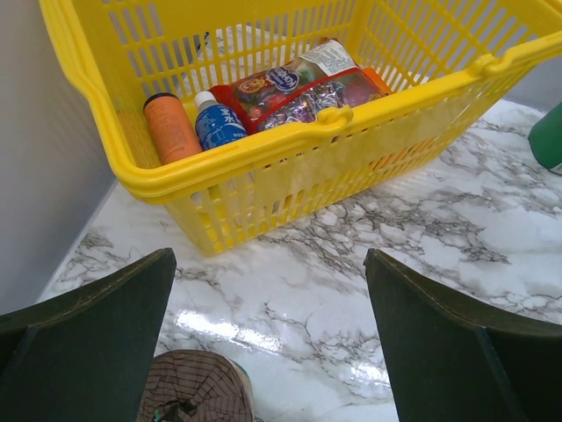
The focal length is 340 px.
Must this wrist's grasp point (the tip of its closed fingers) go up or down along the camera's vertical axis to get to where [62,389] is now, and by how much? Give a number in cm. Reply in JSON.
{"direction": "down", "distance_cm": 2.0}

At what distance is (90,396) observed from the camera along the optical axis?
8.6cm

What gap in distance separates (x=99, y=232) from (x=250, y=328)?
0.229 metres

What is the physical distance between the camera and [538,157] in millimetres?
556

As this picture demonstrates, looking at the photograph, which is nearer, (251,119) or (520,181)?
(251,119)

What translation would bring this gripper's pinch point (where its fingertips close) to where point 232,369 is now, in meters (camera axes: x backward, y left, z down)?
(-0.129, 0.035, 0.106)

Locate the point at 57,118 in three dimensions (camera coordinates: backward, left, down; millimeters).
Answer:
(-389, 259, -111)

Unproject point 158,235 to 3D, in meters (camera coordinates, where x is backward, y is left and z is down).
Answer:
(-0.443, 0.161, 0.026)

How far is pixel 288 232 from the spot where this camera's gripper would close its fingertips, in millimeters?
312

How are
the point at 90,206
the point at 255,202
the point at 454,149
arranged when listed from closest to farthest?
1. the point at 255,202
2. the point at 90,206
3. the point at 454,149

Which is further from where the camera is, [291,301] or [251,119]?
[251,119]

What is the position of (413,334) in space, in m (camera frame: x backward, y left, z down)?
(-0.099, -0.038, 0.034)

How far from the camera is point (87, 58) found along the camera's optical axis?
0.248m

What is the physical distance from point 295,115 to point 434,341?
0.419 metres

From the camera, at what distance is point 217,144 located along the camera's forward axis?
0.434 m

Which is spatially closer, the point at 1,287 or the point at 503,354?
the point at 503,354

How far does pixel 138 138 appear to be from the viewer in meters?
0.311

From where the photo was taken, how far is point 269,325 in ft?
1.326

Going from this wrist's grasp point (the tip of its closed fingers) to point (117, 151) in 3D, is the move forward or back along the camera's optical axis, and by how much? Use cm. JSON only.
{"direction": "forward", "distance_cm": 6.0}

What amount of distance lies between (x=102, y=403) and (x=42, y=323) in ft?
0.111

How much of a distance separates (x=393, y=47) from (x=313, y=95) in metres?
0.168

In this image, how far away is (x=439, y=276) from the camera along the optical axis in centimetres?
45.0

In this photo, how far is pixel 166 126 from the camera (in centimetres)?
44.7

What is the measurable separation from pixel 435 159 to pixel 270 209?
31.4 cm

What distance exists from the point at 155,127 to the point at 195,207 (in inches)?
9.14

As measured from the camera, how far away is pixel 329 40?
1.719ft

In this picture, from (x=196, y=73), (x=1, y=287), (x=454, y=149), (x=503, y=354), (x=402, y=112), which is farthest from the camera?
(x=454, y=149)
